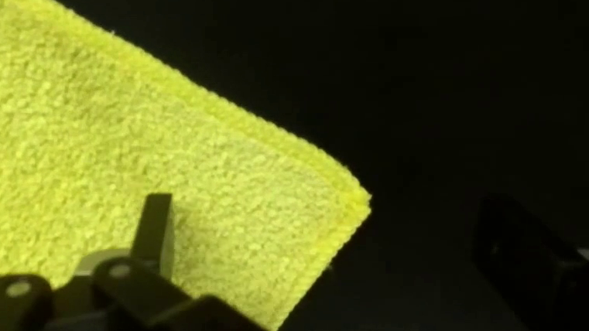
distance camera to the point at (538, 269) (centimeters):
13.9
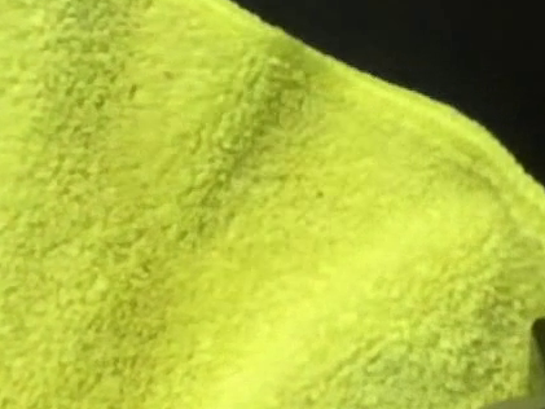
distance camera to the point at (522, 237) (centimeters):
17.6
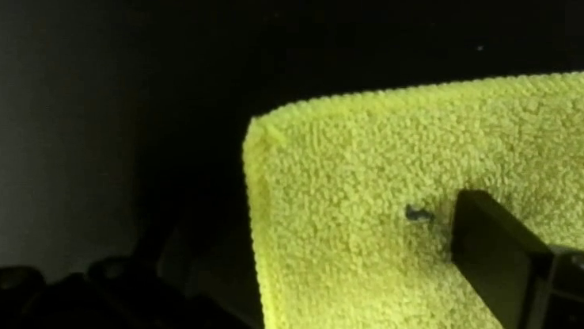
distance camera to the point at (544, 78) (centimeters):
17.0
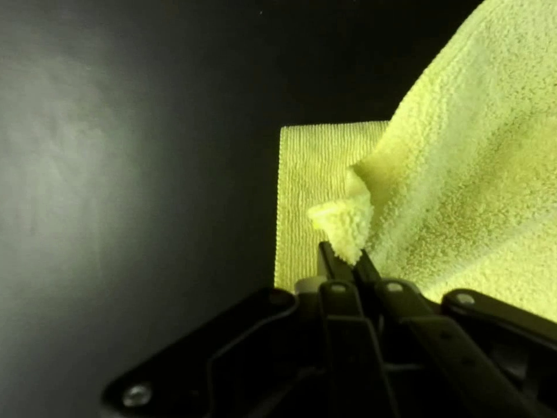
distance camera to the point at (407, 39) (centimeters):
23.7
